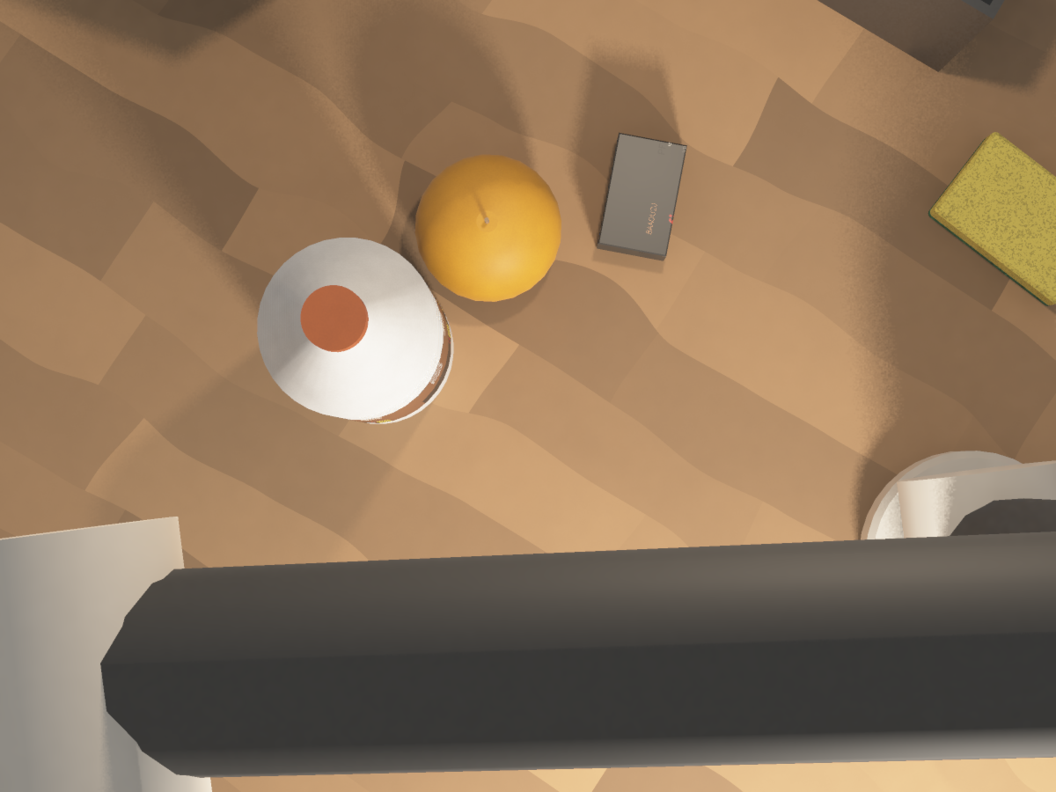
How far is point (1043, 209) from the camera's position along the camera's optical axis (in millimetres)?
1378

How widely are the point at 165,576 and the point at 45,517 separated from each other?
1.995 feet

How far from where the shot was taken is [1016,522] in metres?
1.147

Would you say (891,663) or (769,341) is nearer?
(891,663)

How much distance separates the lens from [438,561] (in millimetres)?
802

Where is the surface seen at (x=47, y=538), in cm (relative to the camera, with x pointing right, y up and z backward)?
(-15.8, -4.7, -78.9)

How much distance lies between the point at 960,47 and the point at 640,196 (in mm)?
197

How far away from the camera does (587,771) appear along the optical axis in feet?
4.585

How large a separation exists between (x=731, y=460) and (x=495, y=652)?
2.134 ft

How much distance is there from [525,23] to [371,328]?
1.156 ft

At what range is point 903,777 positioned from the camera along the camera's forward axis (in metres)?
1.397

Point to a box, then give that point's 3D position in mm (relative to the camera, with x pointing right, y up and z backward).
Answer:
(641,196), at (65, 114, -1373)

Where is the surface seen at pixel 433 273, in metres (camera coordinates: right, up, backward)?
(-0.054, 0.069, -1.359)

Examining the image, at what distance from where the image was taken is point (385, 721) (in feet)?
2.548

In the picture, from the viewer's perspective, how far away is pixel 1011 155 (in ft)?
4.524

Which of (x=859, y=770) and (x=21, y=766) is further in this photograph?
(x=859, y=770)

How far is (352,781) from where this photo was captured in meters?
1.398

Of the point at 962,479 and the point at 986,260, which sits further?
the point at 986,260
